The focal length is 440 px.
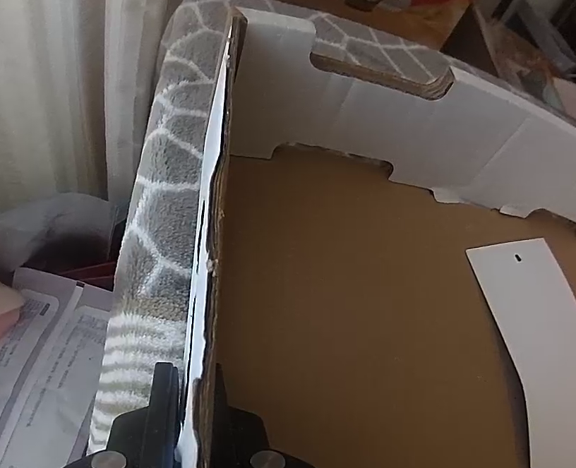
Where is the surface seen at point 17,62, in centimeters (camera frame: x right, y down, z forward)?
(-17.3, -12.1, 23.3)

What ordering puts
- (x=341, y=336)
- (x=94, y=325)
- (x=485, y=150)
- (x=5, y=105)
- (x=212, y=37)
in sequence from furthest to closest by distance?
(x=94, y=325) → (x=5, y=105) → (x=212, y=37) → (x=485, y=150) → (x=341, y=336)

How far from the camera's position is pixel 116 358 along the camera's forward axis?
125 mm

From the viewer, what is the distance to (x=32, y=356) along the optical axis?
1.140ft

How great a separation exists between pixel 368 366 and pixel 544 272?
0.122 m

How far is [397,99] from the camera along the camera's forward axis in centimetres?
14.4

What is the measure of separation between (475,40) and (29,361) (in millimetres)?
787

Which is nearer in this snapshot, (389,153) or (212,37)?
(389,153)

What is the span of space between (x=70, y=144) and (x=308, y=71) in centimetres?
29.1

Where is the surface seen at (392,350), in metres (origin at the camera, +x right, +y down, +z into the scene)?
(0.038, 0.040, 0.147)

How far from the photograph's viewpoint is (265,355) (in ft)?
0.432

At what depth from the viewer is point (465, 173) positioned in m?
0.178

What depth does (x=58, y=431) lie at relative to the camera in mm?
310

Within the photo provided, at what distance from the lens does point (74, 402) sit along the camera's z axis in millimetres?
333

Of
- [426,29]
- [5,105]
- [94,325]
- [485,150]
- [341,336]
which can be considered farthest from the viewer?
[426,29]

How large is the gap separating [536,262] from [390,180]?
0.306ft

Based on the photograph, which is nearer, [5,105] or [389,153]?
[389,153]

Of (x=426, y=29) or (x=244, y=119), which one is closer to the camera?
(x=244, y=119)

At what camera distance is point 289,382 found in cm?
13.0

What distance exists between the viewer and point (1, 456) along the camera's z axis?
27.6 centimetres

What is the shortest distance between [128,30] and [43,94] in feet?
0.287

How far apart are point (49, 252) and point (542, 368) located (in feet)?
1.462

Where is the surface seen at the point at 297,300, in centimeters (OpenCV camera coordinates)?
(0.3, 2.2, 14.4)
